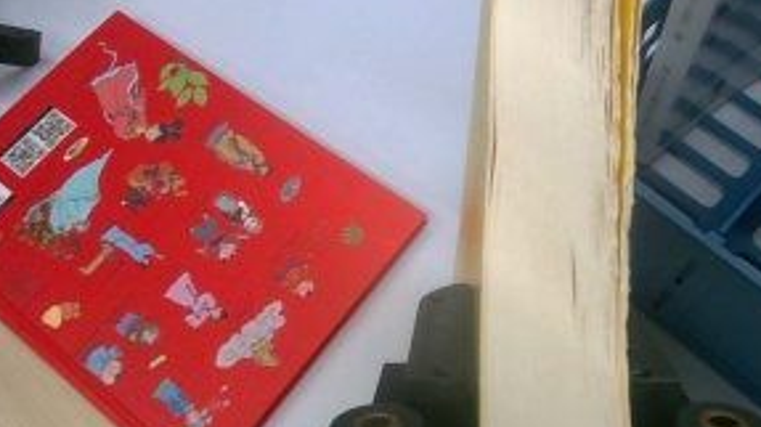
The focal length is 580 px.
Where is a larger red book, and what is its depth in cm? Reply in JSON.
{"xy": [155, 229], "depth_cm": 30.5}
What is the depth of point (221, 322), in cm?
28.7
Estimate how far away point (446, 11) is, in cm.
35.1
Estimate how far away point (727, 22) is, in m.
0.231
